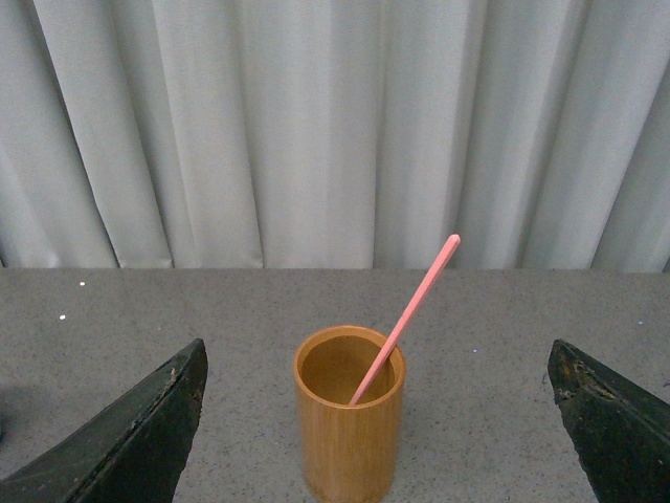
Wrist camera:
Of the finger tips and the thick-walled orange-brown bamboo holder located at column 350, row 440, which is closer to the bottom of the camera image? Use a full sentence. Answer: The thick-walled orange-brown bamboo holder located at column 350, row 440 is closer to the bottom edge than the finger tips.
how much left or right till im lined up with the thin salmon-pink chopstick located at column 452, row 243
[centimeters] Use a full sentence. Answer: Compared with the fingertips, the thin salmon-pink chopstick located at column 452, row 243 sits off to the side by 7.2 cm right.
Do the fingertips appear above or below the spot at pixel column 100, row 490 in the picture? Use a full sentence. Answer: In the picture, the fingertips are above the spot at pixel column 100, row 490.
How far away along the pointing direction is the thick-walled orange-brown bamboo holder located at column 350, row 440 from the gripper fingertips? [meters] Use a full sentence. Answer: For the fingertips to be even with the thick-walled orange-brown bamboo holder located at column 350, row 440, the arm must advance 0.106 m.
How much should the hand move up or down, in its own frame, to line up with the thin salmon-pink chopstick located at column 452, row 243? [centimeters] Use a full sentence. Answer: The TCP, moving up or down in the tool frame to center on the thin salmon-pink chopstick located at column 452, row 243, needs to go 6.6 cm down.
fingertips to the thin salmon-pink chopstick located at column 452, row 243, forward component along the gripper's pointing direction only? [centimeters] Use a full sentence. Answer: Along where the gripper points, the separation between its tips and the thin salmon-pink chopstick located at column 452, row 243 is 17.7 cm.
